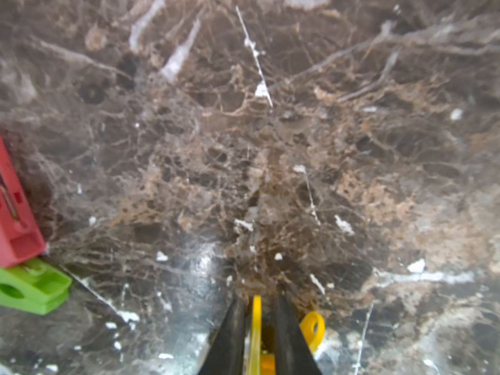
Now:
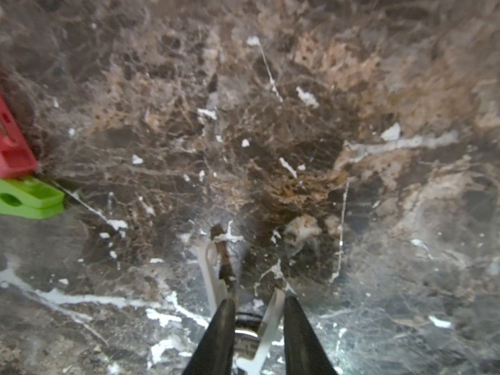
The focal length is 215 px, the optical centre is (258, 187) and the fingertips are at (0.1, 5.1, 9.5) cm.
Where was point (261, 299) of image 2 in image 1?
out of view
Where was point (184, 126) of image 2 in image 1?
[218, 232]
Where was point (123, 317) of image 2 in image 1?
out of view
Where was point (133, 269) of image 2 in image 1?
[137, 362]
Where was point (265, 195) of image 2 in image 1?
[292, 306]
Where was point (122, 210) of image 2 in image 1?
[136, 303]
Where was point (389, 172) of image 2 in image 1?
[411, 299]
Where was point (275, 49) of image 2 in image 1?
[319, 179]
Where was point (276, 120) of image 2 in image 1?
[311, 240]
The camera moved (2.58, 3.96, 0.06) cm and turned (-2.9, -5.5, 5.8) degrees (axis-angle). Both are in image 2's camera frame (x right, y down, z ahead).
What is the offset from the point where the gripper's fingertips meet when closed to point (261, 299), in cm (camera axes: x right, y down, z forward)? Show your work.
In image 1: out of view, so can't triangulate
Depth ≈ 10.9 cm
Right of the camera ≈ 0.2 cm
Down from the camera ≈ 5.3 cm
From the fingertips = (right, down, depth) - fingertips = (0.2, 5.3, 10.9) - (0.1, 5.1, 9.5) = (0.1, 0.2, 1.4) cm
Would closing now pinch that exact spot? maybe
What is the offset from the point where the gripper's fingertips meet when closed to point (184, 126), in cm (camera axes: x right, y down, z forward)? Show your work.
In image 1: (218, 232)
Lens distortion: small, but non-square pixels can throw off triangulation
Depth ≈ 9.4 cm
Right of the camera ≈ -3.2 cm
Down from the camera ≈ -2.5 cm
From the fingertips = (right, down, depth) - fingertips = (-3.2, -2.5, 9.4) - (0.1, 5.1, 9.5) = (-3.3, -7.6, -0.1) cm
Would closing now pinch that exact spot? no
